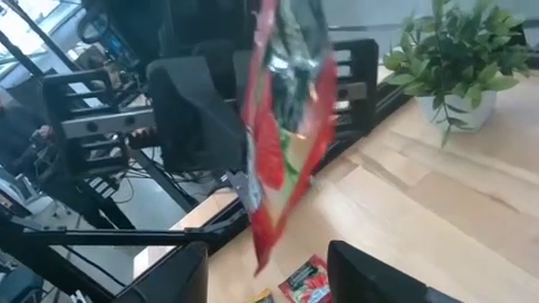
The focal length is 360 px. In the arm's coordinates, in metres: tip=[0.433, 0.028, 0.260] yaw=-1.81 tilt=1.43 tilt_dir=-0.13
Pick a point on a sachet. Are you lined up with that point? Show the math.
Sachet: at (284, 124)
Going straight down, the gripper lands at: (273, 260)
Error right in the picture ≈ 0.026 m
Error up in the picture ≈ -0.004 m
Picture right, in the arm's axes = (cos(yaw), sin(yaw)) = (cos(-1.81), sin(-1.81)) = (-0.237, -0.972)
Picture up, in the arm's axes = (-sin(yaw), cos(yaw)) = (0.972, -0.237)
Move = error right * picture right + error up * picture up = 0.026 * (-0.237, -0.972) + (-0.004) * (0.972, -0.237) = (-0.010, -0.024) m
New position = tip + move = (0.433, 0.028) + (-0.010, -0.024) = (0.423, 0.004) m
Distance to move = sqrt((-0.010)^2 + (-0.024)^2) = 0.026 m
Lined up (within 0.02 m)? 0.026 >= 0.02, so no
